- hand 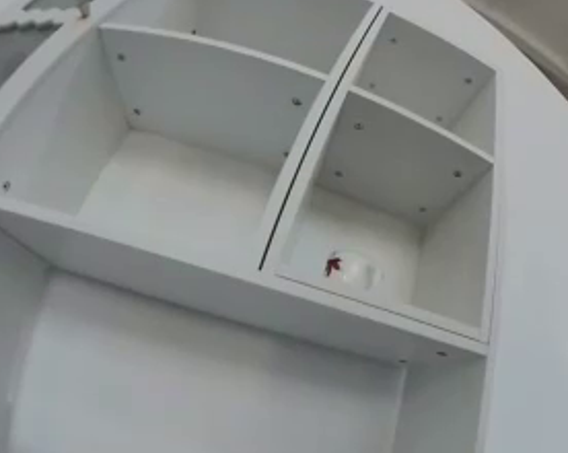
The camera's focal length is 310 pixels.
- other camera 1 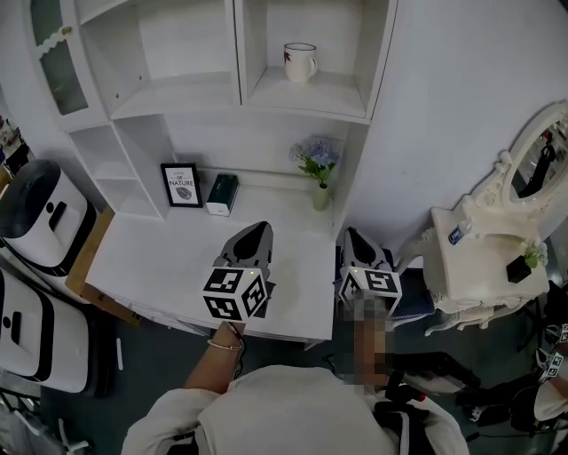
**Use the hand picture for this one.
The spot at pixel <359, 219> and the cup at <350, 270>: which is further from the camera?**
The spot at pixel <359, 219>.

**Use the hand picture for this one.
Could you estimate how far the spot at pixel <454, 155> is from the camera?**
0.474 m.

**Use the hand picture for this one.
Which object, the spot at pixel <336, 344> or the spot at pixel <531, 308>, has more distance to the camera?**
The spot at pixel <531, 308>.

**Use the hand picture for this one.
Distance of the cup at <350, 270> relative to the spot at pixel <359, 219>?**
0.226 m.

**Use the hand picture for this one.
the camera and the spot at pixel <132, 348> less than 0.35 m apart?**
No.

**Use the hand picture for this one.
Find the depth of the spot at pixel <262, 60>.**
0.484 m.

